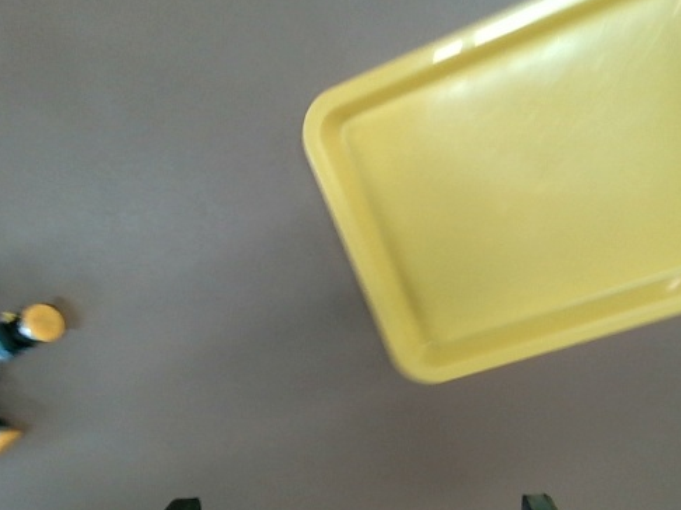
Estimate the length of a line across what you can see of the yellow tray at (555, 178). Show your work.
Real size ~ 26.5 cm
Opposite edges: (515, 9), (607, 332)
Size in pixels = sqrt((607 - 515)**2 + (332 - 9)**2) = 336 px
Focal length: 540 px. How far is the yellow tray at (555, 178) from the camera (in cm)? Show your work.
Distance = focal length * real size / size in pixels = 540 * 26.5 / 336 = 42.6 cm
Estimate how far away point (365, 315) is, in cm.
50.9
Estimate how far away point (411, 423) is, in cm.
54.3
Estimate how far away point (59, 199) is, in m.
0.507
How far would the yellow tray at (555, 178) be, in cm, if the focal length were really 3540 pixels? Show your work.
Distance = focal length * real size / size in pixels = 3540 * 26.5 / 336 = 279.2 cm
